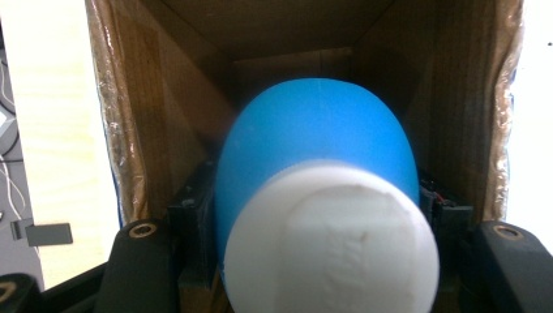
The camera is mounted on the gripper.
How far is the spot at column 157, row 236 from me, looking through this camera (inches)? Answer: 2.5
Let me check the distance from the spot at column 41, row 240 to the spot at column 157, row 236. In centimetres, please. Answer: 30.9
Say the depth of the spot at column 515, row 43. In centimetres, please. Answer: 6.4
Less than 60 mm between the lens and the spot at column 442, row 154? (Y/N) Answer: N.
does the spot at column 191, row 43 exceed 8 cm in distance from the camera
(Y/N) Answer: Y.
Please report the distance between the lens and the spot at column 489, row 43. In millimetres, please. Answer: 68
